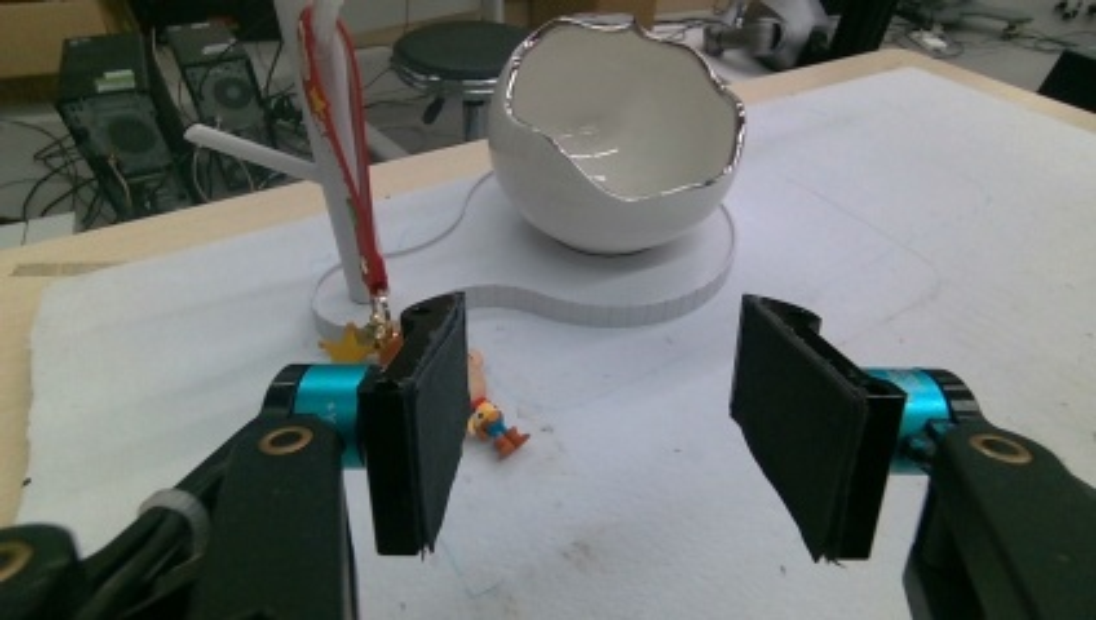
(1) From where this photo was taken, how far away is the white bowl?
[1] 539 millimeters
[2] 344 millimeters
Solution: [2]
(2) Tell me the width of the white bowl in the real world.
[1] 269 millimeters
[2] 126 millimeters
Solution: [2]
